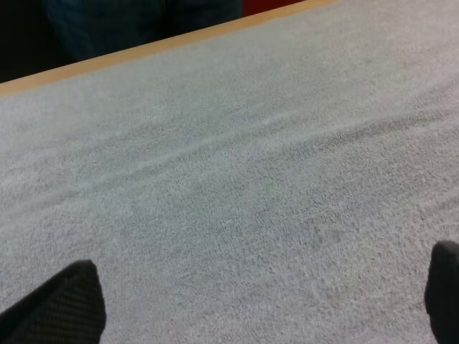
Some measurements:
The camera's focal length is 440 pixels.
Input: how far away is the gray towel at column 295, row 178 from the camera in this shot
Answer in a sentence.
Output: That's 44.2 centimetres.
